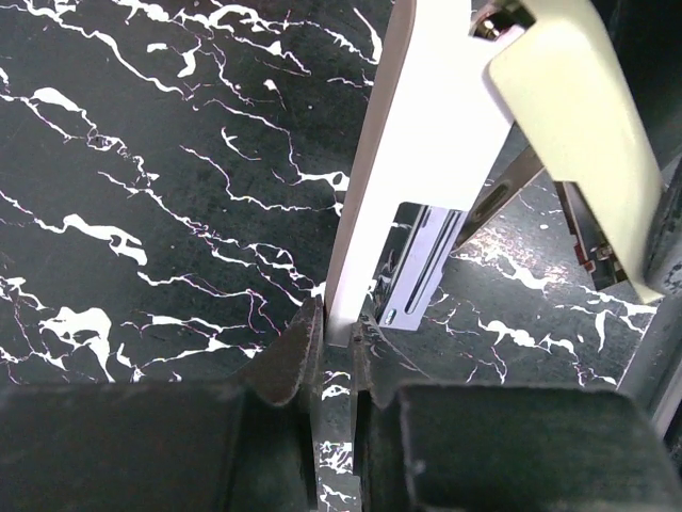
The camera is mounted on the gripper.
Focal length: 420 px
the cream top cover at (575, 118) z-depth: 8 centimetres
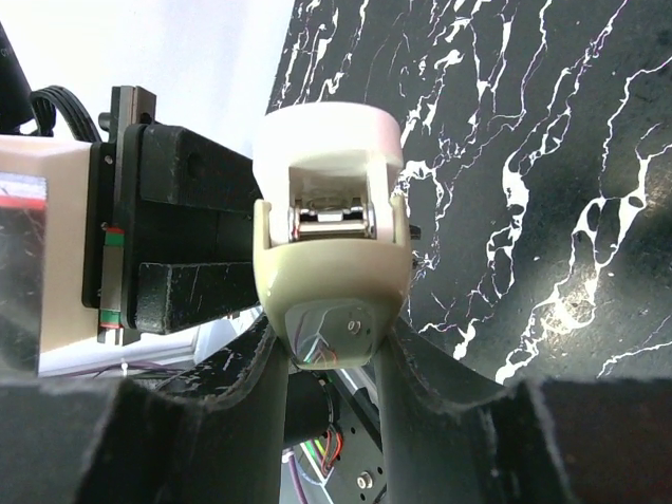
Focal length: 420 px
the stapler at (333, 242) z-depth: 9 centimetres
